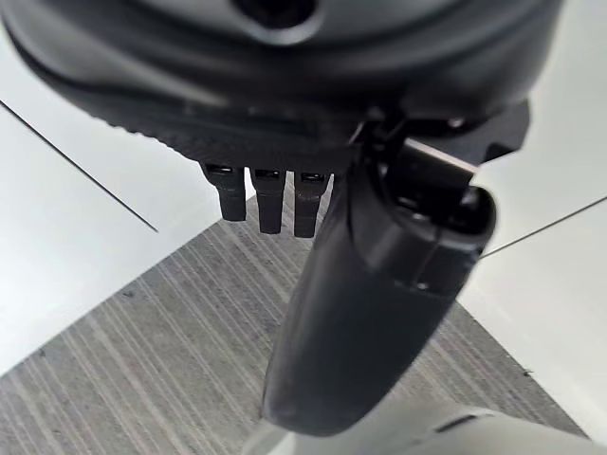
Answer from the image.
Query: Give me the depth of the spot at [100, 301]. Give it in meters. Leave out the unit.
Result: 0.624
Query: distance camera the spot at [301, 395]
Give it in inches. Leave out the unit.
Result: 3.4
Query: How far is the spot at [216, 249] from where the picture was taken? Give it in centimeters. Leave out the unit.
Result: 68.0
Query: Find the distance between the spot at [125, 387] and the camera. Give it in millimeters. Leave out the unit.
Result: 578
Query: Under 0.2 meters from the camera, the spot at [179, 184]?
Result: nope
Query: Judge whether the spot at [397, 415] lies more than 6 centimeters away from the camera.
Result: yep
